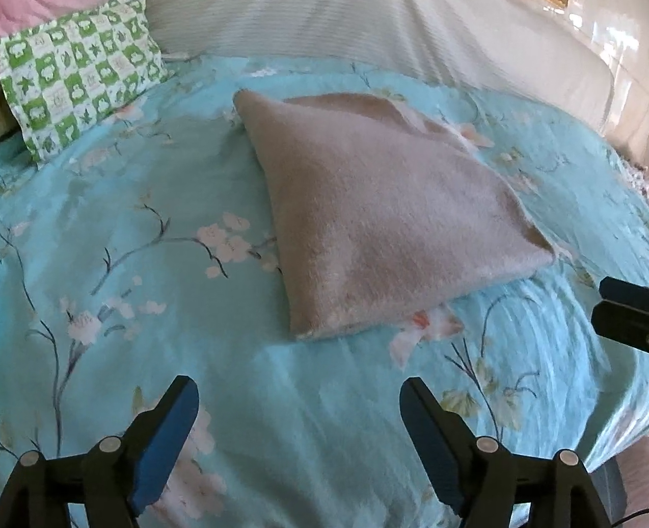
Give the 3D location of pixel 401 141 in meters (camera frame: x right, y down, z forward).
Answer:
(0.068, -0.109, 0.259)

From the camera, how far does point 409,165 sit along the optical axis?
22.9 cm

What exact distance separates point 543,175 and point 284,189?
449mm

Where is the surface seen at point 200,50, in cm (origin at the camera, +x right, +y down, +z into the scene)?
(-25.4, -47.7, 53.6)

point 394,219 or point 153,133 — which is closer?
point 394,219

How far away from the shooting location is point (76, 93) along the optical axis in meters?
0.29

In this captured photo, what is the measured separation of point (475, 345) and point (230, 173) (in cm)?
26.5

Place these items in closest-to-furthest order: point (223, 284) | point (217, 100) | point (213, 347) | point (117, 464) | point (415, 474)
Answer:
point (117, 464) → point (415, 474) → point (213, 347) → point (223, 284) → point (217, 100)

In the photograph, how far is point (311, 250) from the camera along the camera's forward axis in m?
0.19

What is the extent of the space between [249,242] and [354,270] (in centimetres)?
9.1

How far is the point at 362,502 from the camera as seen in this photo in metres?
0.13

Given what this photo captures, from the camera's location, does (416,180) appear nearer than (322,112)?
Yes

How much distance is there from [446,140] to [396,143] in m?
0.09

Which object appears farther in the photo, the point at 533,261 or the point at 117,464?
the point at 533,261

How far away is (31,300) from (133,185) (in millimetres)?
154

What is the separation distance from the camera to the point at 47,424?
0.11 metres

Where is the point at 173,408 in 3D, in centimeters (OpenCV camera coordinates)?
(-4.6, 4.3, 8.1)

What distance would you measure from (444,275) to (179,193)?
0.24 metres

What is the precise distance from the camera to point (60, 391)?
0.13 meters

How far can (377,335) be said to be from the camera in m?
0.19

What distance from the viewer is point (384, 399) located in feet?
0.54

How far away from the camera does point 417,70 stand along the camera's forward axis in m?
0.62

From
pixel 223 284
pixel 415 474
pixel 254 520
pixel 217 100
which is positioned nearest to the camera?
pixel 254 520
